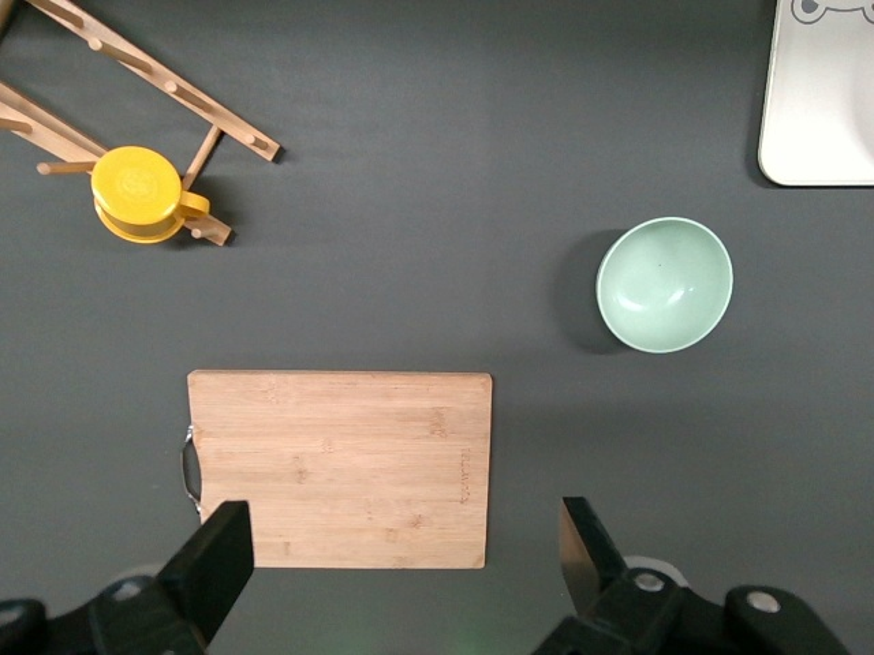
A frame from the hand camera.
> Is the pale green bowl at x=665, y=285 wider than what fits between fingers that open to 5 cm? Yes or no?
Yes.
> When the cutting board at x=343, y=466 is moved to the pale green bowl at x=665, y=285, is the motion up or down in the image?
Up.
> Taking the cutting board at x=343, y=466 as the reference point, is the pale green bowl at x=665, y=285 to the right or to the left in the picture?
Right.
